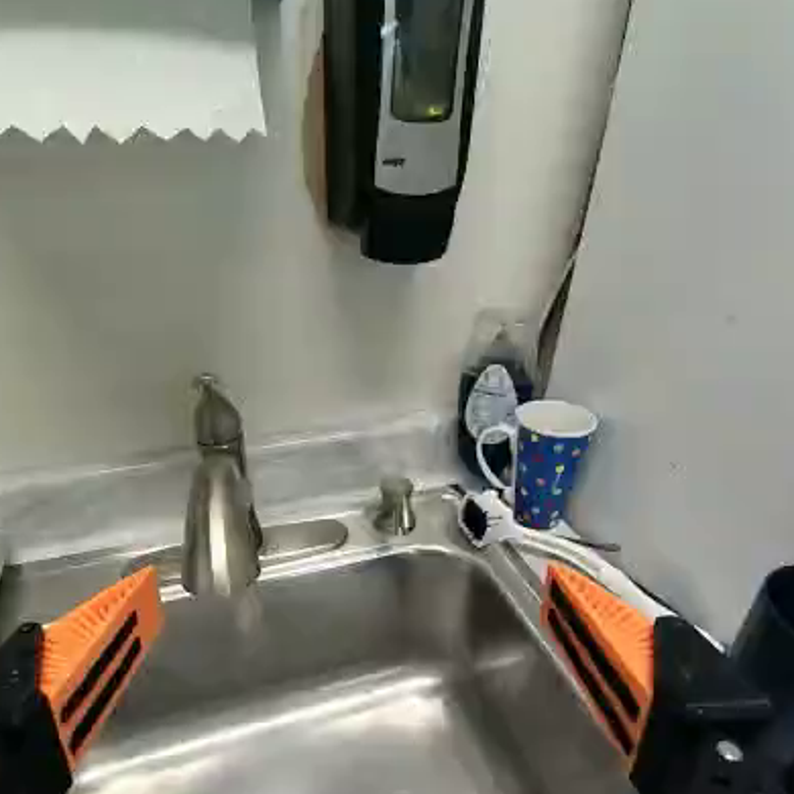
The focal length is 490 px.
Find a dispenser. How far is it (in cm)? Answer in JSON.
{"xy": [414, 108], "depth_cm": 40.1}
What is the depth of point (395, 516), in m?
0.601
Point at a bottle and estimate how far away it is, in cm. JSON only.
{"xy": [493, 395], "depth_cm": 59.4}
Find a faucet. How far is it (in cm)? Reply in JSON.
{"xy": [222, 507], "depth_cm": 33.0}
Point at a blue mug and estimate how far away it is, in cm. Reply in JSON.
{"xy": [548, 467], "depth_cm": 54.6}
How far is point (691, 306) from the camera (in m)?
0.426
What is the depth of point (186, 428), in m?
0.588
